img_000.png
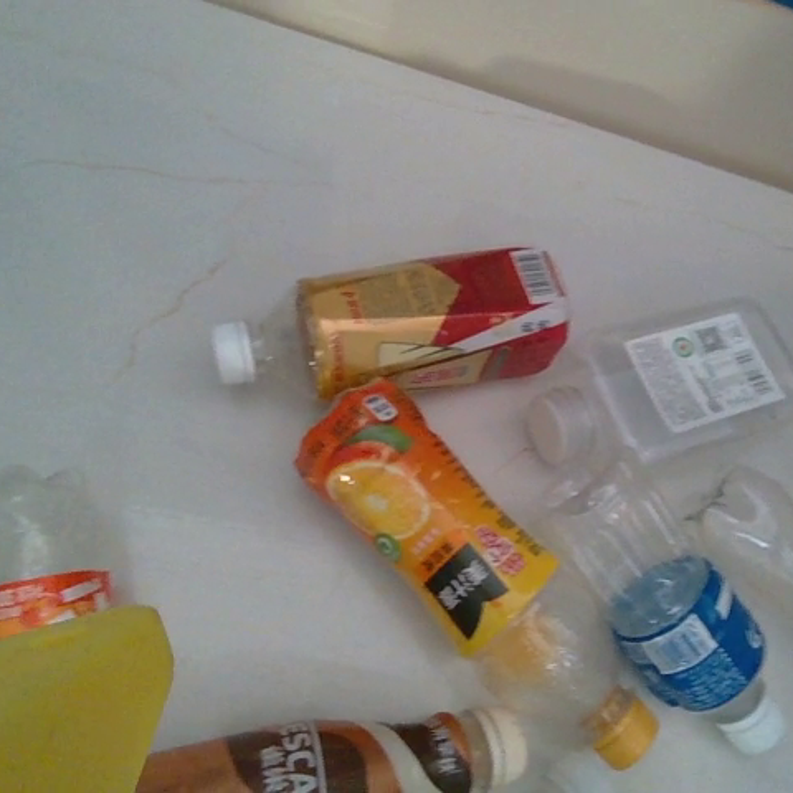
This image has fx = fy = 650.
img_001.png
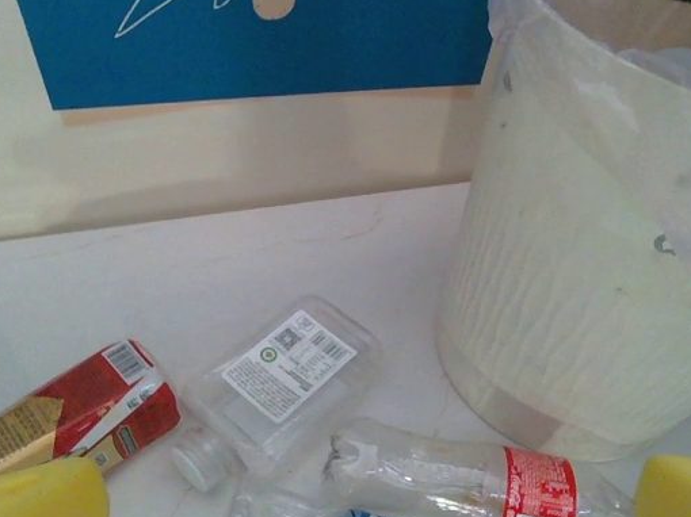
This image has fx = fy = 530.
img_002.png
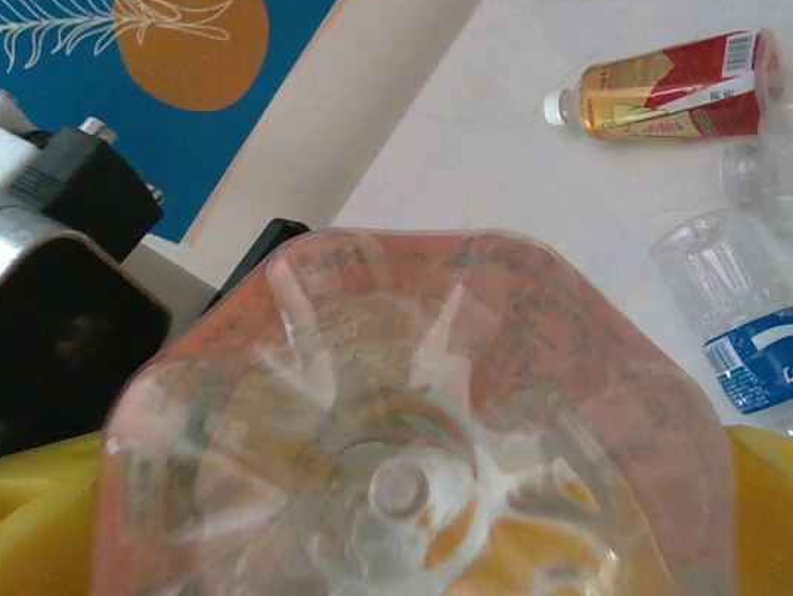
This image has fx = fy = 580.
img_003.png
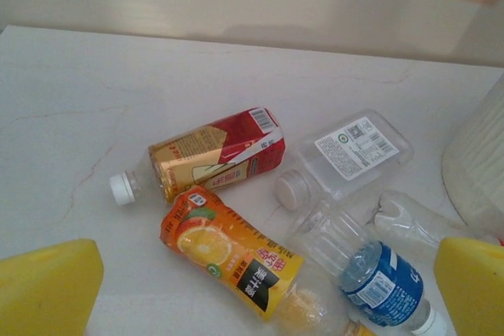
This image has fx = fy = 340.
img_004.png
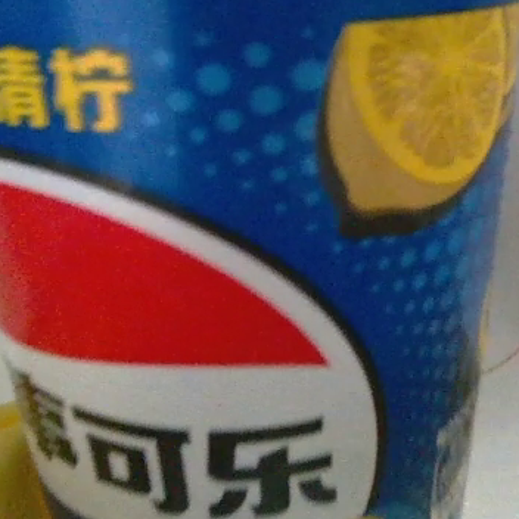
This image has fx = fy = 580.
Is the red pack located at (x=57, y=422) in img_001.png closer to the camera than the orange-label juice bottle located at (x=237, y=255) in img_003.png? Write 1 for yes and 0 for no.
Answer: 0
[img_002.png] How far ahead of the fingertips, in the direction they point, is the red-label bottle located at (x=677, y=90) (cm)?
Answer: Approx. 36.1 cm.
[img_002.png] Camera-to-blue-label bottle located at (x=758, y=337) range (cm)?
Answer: Approx. 33.3 cm.
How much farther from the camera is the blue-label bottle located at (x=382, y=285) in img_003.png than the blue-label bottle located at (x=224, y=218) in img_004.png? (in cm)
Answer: 23.7 cm.
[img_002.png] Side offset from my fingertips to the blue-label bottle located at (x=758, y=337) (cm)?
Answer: Right: 18.3 cm.
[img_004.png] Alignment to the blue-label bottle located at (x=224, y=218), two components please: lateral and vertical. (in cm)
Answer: Left: 0.7 cm / up: 5.2 cm.
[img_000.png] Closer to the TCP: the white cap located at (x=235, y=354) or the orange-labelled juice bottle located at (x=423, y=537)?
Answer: The orange-labelled juice bottle.
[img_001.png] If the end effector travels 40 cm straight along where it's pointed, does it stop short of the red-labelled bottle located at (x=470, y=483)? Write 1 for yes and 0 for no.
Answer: 0
